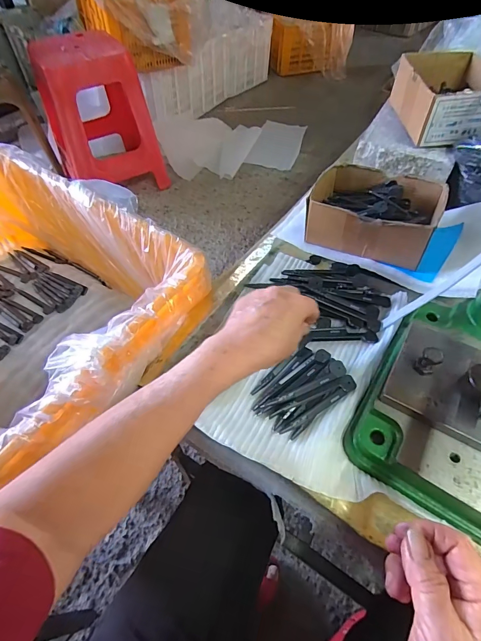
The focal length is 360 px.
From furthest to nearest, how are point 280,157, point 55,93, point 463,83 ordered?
1. point 280,157
2. point 55,93
3. point 463,83

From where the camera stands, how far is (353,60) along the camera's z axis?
233.9cm

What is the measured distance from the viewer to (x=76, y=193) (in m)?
0.52

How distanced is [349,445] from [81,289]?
0.52 metres

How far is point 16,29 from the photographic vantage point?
4.607 feet

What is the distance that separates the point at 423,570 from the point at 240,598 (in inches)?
10.13

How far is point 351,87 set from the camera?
6.179 feet

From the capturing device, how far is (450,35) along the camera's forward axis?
0.78m

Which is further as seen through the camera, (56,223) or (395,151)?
(56,223)

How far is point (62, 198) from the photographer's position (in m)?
0.55

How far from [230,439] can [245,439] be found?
14 millimetres

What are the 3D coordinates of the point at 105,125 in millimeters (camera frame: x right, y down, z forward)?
(-516, -748, 1377)

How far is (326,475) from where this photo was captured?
326mm

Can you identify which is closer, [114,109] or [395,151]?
[395,151]

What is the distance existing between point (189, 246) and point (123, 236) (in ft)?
0.38

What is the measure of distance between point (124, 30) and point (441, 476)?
59.58 inches

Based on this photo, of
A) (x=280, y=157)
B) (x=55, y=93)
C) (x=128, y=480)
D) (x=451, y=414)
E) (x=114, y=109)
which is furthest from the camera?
(x=280, y=157)

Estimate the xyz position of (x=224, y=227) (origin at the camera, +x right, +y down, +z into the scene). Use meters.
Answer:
(-0.059, -0.343, 1.323)

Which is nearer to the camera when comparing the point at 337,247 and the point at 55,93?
the point at 337,247

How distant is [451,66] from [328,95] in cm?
152.0

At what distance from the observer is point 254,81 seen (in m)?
1.88

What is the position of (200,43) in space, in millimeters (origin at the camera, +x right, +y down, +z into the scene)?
(-149, -1025, 1330)

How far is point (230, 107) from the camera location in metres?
1.77
